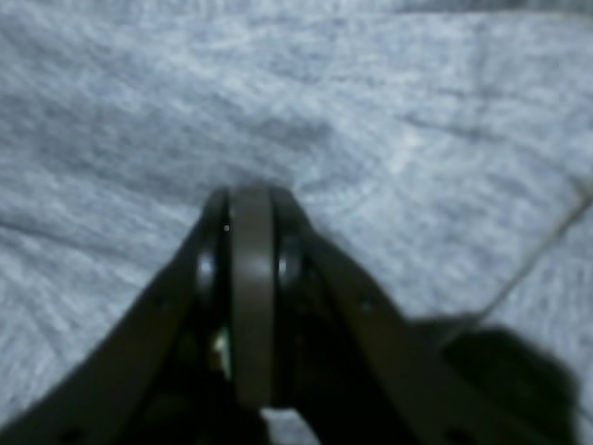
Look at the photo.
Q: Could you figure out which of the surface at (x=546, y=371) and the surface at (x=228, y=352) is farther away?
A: That would be the surface at (x=546, y=371).
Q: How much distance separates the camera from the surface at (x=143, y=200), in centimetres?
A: Close to 12.8cm.
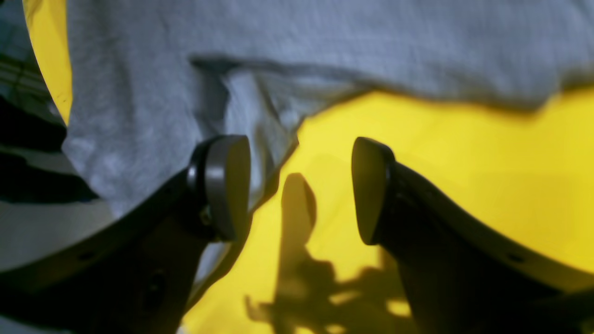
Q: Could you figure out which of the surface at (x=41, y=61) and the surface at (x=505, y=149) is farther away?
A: That would be the surface at (x=41, y=61).
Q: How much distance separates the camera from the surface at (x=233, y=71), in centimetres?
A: Close to 19.8cm.
